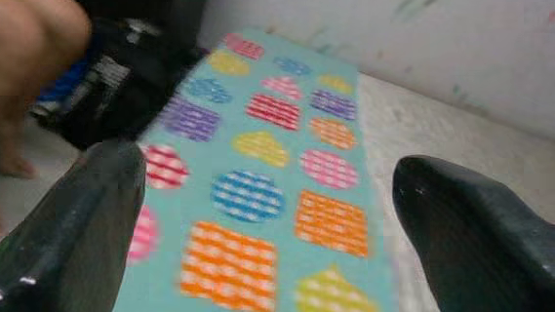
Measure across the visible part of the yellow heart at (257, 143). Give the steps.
Actual span ≈ 11.6 cm
Opposite edges: (238, 136), (288, 156)
Span in the image = √((288 − 238)² + (156 − 136)²) = 54 px
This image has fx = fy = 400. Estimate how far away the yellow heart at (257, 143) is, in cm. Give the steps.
Distance = focal length × actual span / span in the image = 400 × 11.6 / 54 = 85.9 cm
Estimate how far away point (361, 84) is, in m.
1.35
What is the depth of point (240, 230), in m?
0.63
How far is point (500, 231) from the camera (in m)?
0.06
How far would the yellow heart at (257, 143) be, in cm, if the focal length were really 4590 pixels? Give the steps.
Distance = focal length × actual span / span in the image = 4590 × 11.6 / 54 = 986.0 cm
